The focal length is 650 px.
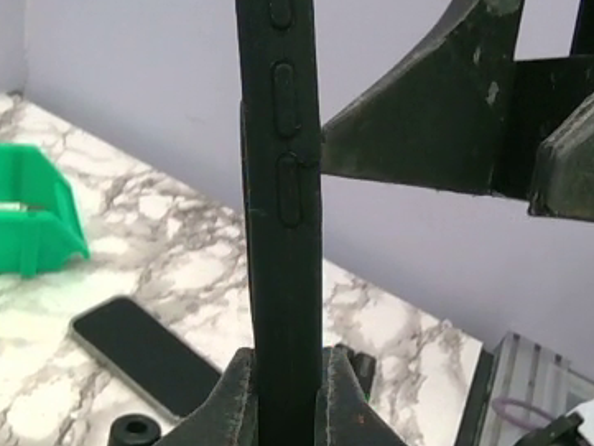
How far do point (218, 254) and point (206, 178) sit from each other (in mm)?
160

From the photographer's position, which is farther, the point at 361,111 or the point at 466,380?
the point at 466,380

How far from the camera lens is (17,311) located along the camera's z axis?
1.968 ft

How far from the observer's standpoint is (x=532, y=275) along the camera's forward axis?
2.498 ft

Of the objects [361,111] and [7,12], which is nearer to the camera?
[361,111]

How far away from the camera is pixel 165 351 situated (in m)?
0.602

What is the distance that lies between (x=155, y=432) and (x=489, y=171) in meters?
0.158

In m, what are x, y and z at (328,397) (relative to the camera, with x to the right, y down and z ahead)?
(0.005, 0.030, 0.108)

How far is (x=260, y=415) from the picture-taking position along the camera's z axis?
104mm

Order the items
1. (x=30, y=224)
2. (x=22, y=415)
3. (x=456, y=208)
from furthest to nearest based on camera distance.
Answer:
(x=456, y=208)
(x=30, y=224)
(x=22, y=415)

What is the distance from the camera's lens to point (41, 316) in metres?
0.605

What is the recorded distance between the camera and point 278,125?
0.103 meters

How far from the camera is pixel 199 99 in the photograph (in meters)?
0.841

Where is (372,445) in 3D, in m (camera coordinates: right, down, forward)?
(0.010, 0.031, 0.087)

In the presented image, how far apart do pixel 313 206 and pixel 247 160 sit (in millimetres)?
13

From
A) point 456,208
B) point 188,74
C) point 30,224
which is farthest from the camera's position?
point 188,74

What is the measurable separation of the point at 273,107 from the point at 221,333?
0.575 metres

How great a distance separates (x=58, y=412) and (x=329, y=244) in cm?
42.5

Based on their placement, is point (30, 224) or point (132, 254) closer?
point (30, 224)

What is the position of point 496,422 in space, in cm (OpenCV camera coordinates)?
(21.5, 21.5, 67.1)

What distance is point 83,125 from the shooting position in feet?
3.066

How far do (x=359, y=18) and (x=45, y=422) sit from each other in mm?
511

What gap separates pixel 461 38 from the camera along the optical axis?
218 mm
